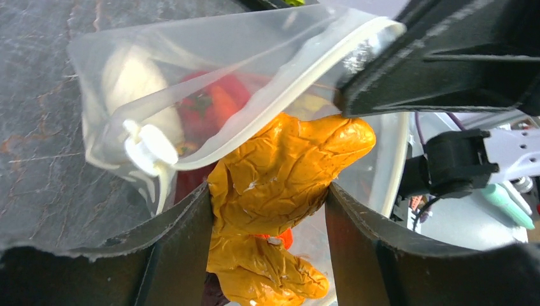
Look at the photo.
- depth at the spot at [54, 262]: 4.2 cm
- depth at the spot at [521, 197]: 69.5 cm
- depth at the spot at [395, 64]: 10.2 cm
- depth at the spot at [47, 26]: 26.2 cm
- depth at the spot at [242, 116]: 10.7 cm
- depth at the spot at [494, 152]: 34.8 cm
